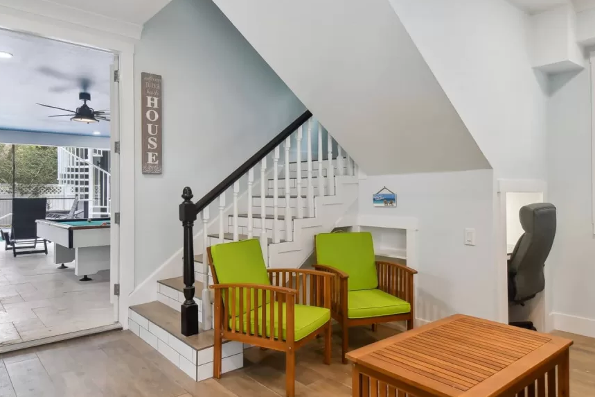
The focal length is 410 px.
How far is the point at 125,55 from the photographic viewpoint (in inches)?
148

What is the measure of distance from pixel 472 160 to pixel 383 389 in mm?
2108

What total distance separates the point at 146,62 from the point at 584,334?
4.74 metres

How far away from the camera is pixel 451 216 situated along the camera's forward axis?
3.49 m

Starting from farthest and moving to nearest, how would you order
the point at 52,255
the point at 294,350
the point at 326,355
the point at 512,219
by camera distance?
the point at 52,255 → the point at 512,219 → the point at 326,355 → the point at 294,350

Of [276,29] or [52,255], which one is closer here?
[276,29]

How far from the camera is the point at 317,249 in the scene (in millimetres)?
3569

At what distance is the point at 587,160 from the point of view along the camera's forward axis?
3633 mm

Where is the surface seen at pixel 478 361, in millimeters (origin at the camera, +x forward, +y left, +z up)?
(1865, -844, -759)

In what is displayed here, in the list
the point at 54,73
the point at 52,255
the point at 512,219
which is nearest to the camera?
the point at 512,219

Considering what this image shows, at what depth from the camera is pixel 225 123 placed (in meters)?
4.54

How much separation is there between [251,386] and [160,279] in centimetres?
175

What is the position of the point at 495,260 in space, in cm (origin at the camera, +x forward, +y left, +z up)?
(318, -157, -49)

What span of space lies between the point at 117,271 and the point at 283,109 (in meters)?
2.70

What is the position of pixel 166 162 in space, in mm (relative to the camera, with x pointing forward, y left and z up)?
(4051, 1282, 352)

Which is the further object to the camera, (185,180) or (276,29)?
(185,180)

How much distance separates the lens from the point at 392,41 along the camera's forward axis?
269cm

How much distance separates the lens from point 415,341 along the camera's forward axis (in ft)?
6.99

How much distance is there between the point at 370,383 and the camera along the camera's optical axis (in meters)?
1.88

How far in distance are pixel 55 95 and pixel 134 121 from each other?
12.5ft

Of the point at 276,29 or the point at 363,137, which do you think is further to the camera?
the point at 363,137

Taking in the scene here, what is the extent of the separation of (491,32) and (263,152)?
2118mm

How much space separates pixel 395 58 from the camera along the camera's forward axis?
2.79 metres
